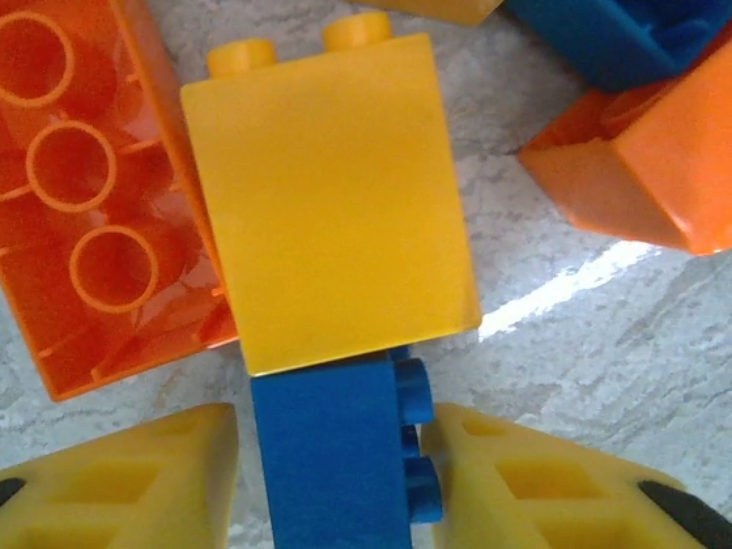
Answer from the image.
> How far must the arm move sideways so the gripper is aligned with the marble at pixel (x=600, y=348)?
Right by 5.3 centimetres
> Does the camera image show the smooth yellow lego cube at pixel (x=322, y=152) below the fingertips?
No
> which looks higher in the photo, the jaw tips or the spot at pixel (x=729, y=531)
The jaw tips
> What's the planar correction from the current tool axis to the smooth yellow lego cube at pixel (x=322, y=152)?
Left by 0.1 centimetres, up by 5.4 centimetres
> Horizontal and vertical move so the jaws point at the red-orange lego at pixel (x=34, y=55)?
Left by 4.7 centimetres, up by 6.3 centimetres
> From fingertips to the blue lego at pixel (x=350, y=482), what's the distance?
2.1 centimetres
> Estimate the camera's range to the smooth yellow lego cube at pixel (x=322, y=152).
6.4 centimetres
